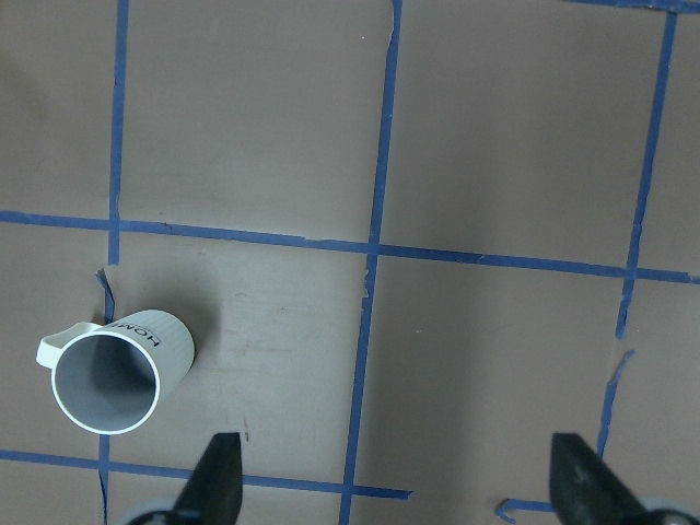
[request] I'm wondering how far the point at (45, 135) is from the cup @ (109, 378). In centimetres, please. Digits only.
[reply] 23.0
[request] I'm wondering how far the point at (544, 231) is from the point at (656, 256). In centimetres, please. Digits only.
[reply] 10.8
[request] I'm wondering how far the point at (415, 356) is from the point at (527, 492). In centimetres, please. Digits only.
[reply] 17.8
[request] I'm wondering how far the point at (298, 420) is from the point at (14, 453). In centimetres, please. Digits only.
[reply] 28.3
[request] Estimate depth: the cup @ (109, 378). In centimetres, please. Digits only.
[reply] 45.5
